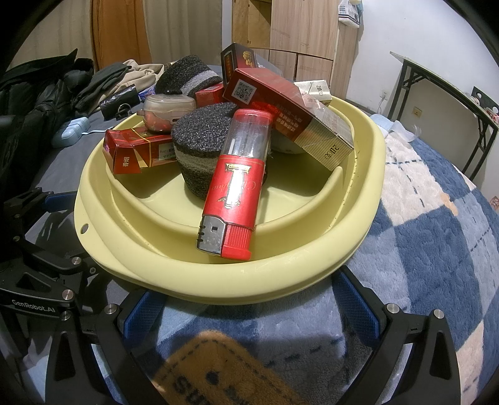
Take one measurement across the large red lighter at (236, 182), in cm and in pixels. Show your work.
Real span ≈ 2.0 cm
Edge pixels: (212, 179), (261, 187)
Span in the image = √((261 − 212)² + (187 − 179)²) = 50 px
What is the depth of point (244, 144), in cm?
7.8
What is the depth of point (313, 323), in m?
0.08
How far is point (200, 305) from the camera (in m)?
0.09
